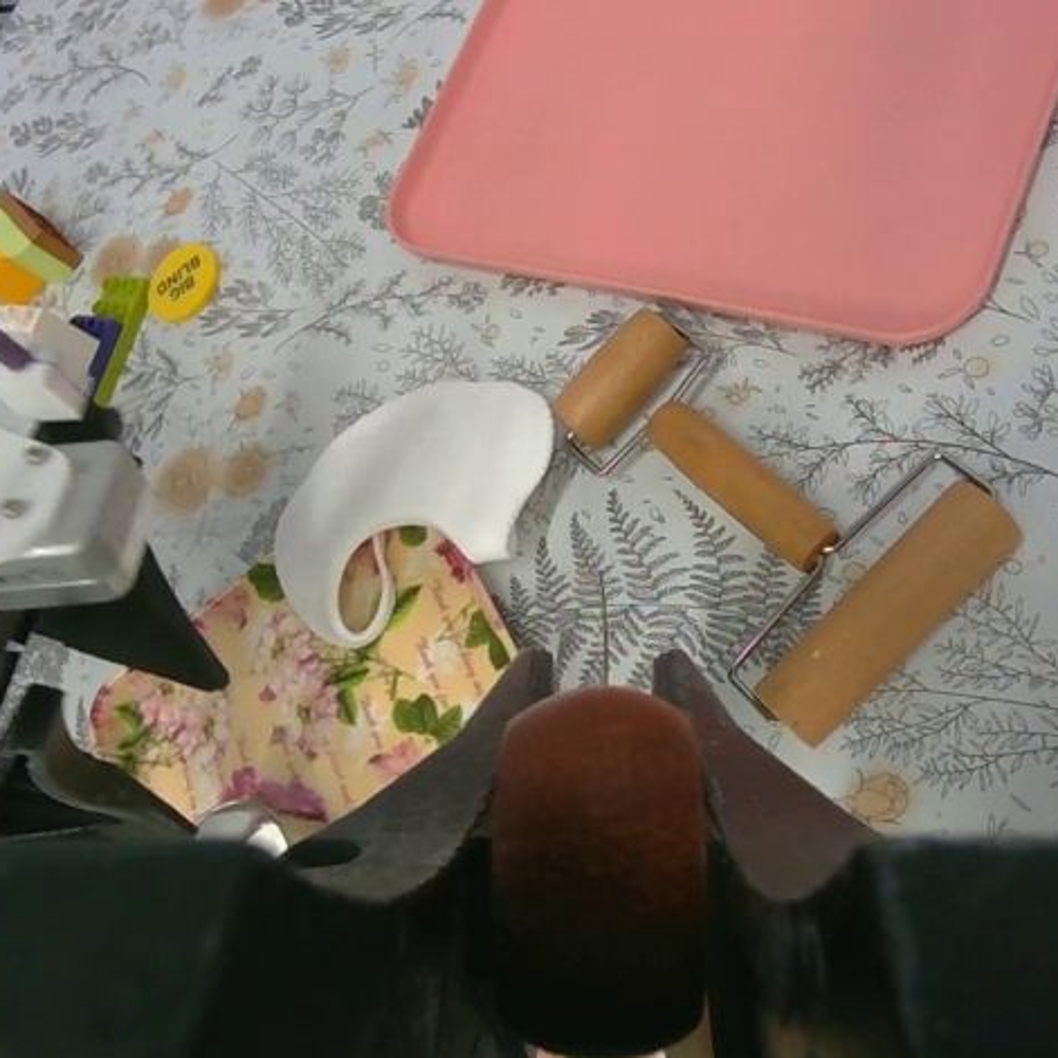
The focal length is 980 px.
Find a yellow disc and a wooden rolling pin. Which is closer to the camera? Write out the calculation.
Yellow disc: pixel (185, 270), depth ≈ 56.6 cm
Wooden rolling pin: pixel (960, 540), depth ≈ 33.4 cm
Comparison: 33.4 < 56.6
Answer: wooden rolling pin
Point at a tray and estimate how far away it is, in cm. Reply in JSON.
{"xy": [755, 158], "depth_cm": 43.9}
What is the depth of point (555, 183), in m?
0.480
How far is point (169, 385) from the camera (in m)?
0.548
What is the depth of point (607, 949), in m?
0.092
